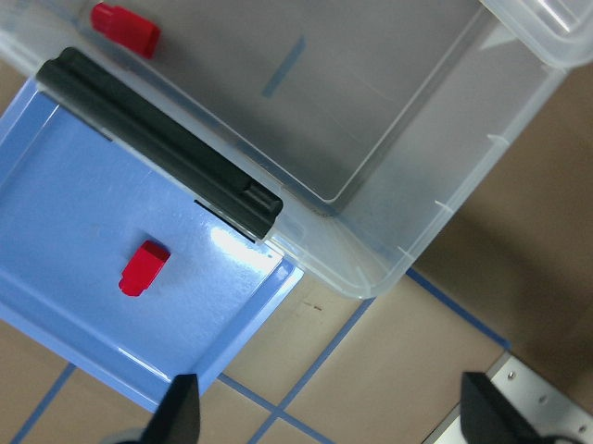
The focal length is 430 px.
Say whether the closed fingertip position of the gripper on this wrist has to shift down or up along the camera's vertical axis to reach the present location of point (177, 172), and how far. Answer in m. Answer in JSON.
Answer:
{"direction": "up", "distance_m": 0.092}

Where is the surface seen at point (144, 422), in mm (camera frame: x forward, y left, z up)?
(523, 191, -246)

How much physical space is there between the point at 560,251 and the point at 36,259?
0.611 m

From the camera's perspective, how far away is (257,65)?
1.451ft

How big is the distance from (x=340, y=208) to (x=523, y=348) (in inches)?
12.10

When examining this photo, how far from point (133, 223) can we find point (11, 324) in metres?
0.168

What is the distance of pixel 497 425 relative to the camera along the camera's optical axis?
4.65 inches

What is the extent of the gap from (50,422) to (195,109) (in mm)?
410

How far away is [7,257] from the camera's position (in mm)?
463

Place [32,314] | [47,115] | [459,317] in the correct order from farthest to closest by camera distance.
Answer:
[459,317]
[32,314]
[47,115]

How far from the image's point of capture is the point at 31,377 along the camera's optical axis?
49.7 cm

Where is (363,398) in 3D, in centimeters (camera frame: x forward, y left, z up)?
(54.5, -8.0, -22.6)

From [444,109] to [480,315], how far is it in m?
0.264

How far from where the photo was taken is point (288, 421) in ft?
1.779

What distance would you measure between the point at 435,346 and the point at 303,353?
166mm

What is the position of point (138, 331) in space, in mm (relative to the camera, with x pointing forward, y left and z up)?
(496, 187, -128)

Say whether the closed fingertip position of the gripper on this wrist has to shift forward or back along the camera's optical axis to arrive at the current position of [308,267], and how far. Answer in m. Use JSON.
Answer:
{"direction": "forward", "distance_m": 0.158}

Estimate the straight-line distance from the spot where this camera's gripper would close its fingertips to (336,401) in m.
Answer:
0.420

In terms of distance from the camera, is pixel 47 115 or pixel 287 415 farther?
pixel 287 415

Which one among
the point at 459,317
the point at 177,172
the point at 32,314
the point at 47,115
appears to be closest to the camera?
the point at 177,172

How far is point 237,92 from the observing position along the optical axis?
0.446m

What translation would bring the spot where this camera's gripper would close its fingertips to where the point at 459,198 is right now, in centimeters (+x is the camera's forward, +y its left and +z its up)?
(15.5, -10.5, 7.5)

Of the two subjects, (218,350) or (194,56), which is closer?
(194,56)

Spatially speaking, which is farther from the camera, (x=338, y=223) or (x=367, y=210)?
(x=338, y=223)

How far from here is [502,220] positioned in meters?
0.512

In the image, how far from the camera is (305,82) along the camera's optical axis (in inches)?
17.75

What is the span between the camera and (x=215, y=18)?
0.428m
